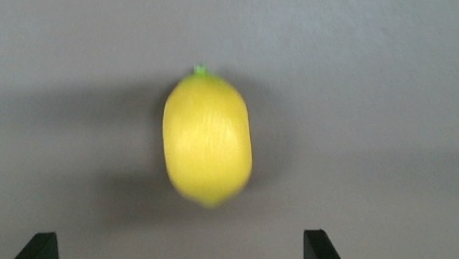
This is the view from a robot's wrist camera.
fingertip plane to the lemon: 8.7 cm.
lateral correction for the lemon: Right.
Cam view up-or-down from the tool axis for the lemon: Up.
